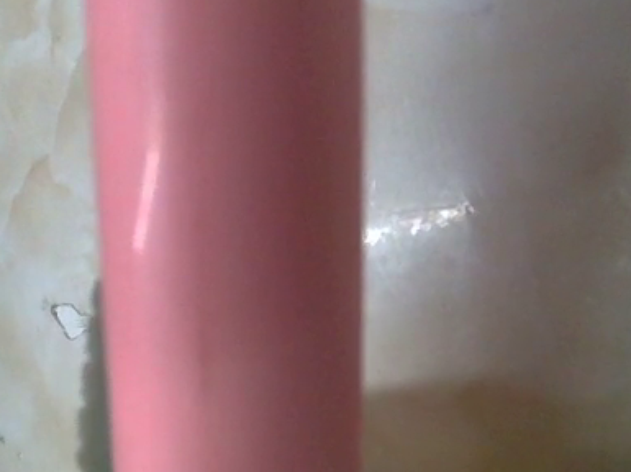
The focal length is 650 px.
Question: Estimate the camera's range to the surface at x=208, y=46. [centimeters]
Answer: Somewhere near 3.8 centimeters.

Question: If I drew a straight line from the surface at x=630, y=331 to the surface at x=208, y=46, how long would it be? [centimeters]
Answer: Roughly 4.9 centimeters.

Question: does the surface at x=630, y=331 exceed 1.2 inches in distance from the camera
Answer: yes

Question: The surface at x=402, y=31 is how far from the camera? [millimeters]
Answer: That's 72 millimeters.

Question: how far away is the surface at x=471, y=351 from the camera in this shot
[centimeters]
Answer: The depth is 7.4 centimeters.

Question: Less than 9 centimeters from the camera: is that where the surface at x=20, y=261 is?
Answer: no

